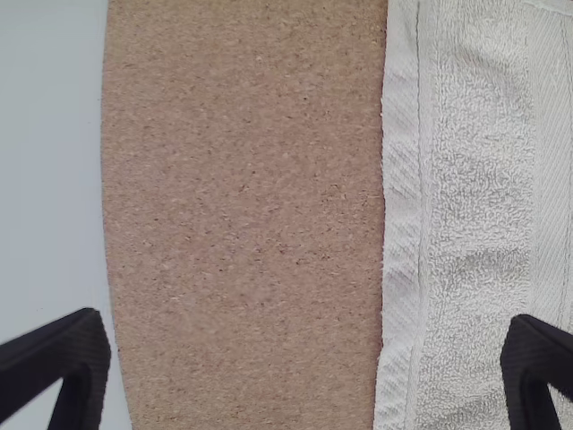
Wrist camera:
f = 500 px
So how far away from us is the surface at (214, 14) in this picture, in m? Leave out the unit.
0.176
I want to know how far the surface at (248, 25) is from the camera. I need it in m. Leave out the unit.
0.176
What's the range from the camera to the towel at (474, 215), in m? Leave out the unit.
0.182
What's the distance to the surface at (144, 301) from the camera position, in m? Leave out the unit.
0.188
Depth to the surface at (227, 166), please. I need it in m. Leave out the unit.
0.182
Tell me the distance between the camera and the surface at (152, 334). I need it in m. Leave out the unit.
0.189
